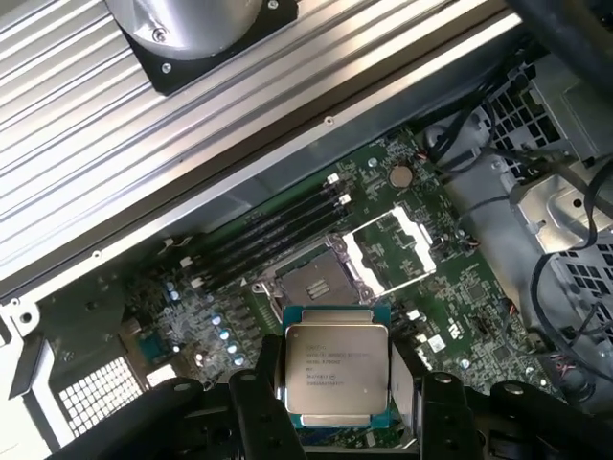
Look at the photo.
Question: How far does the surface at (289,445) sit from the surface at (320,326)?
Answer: approximately 7.5 cm

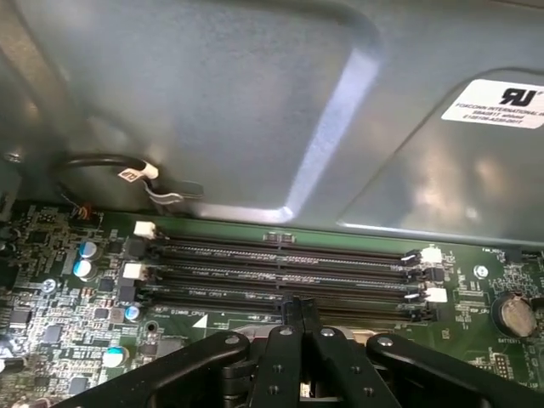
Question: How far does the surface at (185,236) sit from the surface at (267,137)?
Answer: approximately 8.3 cm

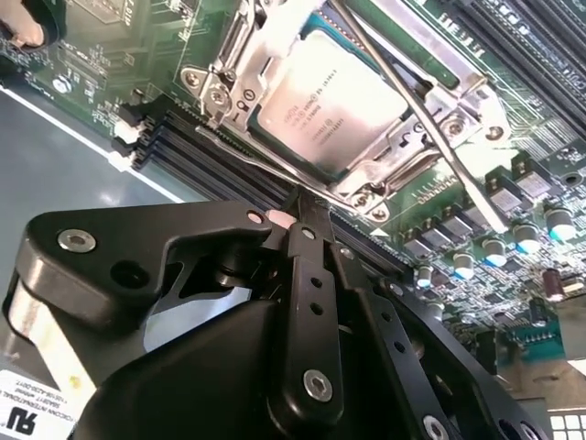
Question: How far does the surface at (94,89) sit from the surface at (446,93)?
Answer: approximately 14.4 cm

